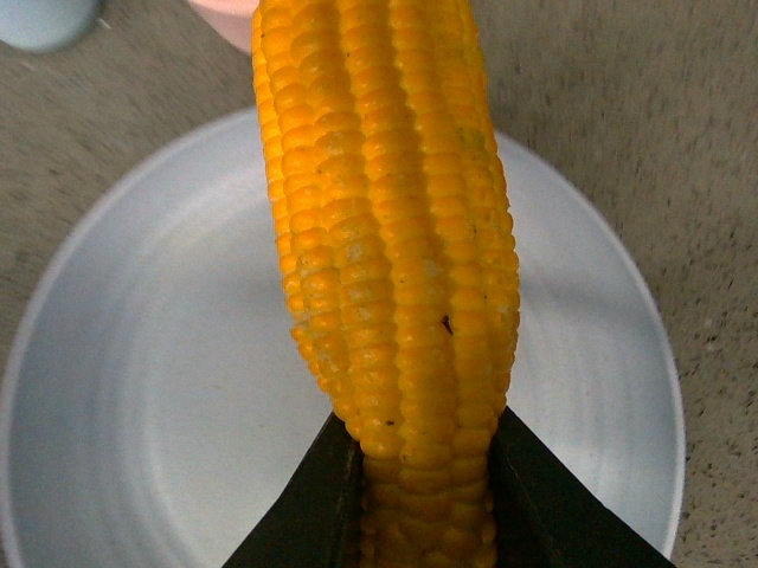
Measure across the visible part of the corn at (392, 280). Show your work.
Physical span ≈ 4.2 cm
Edges: (286, 296), (517, 262)
Span in the image = sqrt((517 - 286)^2 + (296 - 262)^2) = 233 px
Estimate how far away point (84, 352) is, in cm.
17.2
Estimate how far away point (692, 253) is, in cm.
18.8
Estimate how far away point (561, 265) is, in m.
0.167
